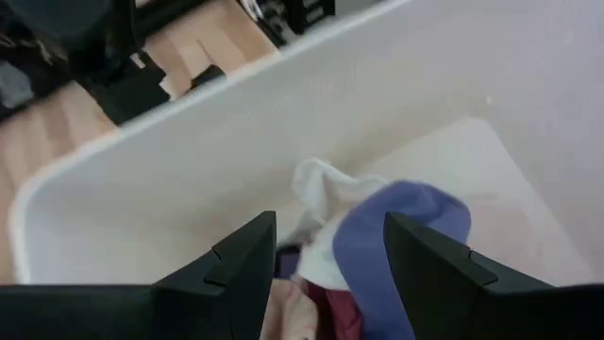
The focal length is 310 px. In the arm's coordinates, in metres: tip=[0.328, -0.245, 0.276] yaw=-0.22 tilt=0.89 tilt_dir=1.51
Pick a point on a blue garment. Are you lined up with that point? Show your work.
Blue garment: pixel (361, 263)
Going straight down, the gripper lands at: (349, 272)
Gap right in the picture ~ 0.007 m
Gap up in the picture ~ 0.005 m
Picture right, in the arm's axes = (cos(yaw), sin(yaw)) = (cos(-0.22), sin(-0.22)) = (0.976, -0.218)
Picture up, in the arm's axes = (-sin(yaw), cos(yaw)) = (0.218, 0.976)
Move = gap right * picture right + gap up * picture up = 0.007 * (0.976, -0.218) + 0.005 * (0.218, 0.976) = (0.008, 0.003) m
New position = tip + move = (0.328, -0.245) + (0.008, 0.003) = (0.336, -0.242) m
Length of the move = sqrt(0.008**2 + 0.003**2) = 0.009 m
Lined up (within 0.02 m)? 0.009 < 0.02, so yes
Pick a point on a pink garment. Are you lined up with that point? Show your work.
Pink garment: pixel (290, 314)
Going straight down, the gripper lands at: (349, 272)
Gap right in the picture ~ -0.041 m
Gap up in the picture ~ -0.019 m
Picture right, in the arm's axes = (cos(yaw), sin(yaw)) = (cos(-0.22), sin(-0.22)) = (0.976, -0.218)
Picture up, in the arm's axes = (-sin(yaw), cos(yaw)) = (0.218, 0.976)
Move = gap right * picture right + gap up * picture up = -0.041 * (0.976, -0.218) + (-0.019) * (0.218, 0.976) = (-0.044, -0.010) m
New position = tip + move = (0.328, -0.245) + (-0.044, -0.010) = (0.284, -0.255) m
Length of the move = sqrt((-0.044)**2 + (-0.010)**2) = 0.045 m
Lined up (within 0.02 m)? 0.045 >= 0.02, so no
